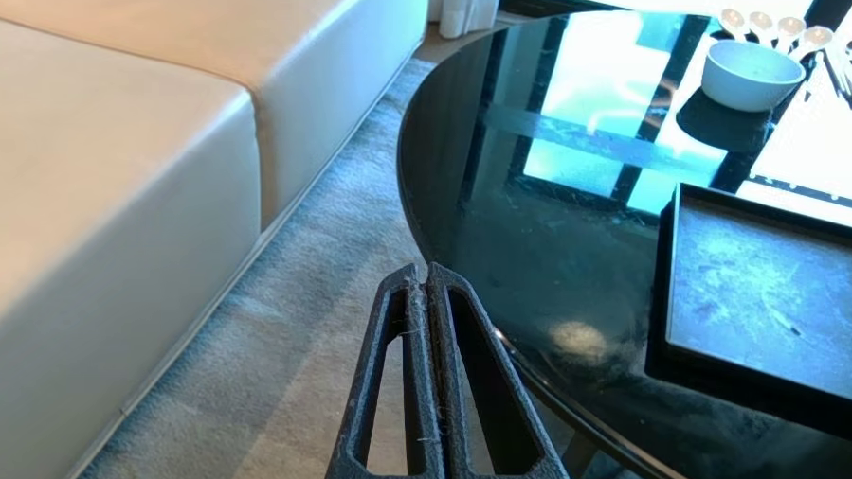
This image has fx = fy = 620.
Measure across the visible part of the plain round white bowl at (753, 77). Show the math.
True span ≈ 10.6 cm
Edge pixels: (704, 66), (793, 87)
Span in the image = √((793 - 704)² + (87 - 66)²) = 91 px
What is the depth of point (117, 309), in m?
0.683
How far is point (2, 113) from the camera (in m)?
0.703
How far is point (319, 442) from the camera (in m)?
0.935
